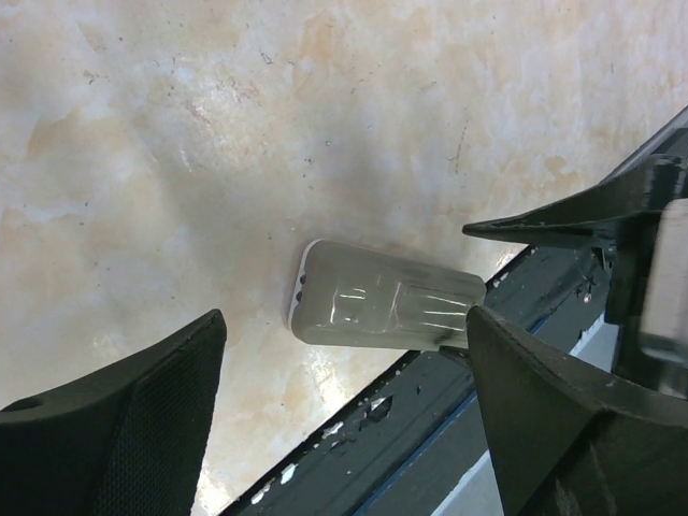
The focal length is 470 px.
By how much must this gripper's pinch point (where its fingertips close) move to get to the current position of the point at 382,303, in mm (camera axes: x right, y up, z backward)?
(17, -3, -82)

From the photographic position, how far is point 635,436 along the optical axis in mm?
64

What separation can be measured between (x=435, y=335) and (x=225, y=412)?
0.118m

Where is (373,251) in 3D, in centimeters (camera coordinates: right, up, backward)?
(1.6, 0.4, -24.9)

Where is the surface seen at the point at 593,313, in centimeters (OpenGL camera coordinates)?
(22.3, -4.9, -41.0)

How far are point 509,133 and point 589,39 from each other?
0.119m

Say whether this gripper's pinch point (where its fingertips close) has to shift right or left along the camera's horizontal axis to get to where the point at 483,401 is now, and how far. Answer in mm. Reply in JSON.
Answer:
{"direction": "right", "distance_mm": 38}

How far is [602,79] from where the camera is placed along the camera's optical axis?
363mm

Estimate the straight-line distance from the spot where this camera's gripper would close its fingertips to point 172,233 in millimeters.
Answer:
83

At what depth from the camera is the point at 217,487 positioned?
0.712 feet

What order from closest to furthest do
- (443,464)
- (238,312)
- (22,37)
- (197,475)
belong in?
(197,475), (22,37), (238,312), (443,464)

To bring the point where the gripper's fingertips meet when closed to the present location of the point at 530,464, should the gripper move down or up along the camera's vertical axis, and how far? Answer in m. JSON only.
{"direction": "down", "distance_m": 0.025}

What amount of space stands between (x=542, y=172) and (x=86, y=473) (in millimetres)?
336

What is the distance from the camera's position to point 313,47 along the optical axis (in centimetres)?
20.7

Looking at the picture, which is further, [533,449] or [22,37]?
[22,37]

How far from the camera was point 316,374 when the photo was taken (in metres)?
0.241

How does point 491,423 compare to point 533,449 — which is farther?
point 491,423

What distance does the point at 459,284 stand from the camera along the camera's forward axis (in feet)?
0.878

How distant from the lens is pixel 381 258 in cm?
23.2

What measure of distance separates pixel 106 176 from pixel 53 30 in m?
0.048

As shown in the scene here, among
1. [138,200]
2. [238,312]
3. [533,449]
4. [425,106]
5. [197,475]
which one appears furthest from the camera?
[425,106]

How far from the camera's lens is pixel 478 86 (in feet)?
0.909

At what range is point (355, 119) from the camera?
0.227m

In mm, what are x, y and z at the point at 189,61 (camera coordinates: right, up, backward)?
(-59, 75, -176)

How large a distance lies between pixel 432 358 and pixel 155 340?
0.172m

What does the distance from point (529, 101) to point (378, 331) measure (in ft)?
0.639

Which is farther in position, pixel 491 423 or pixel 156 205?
pixel 156 205
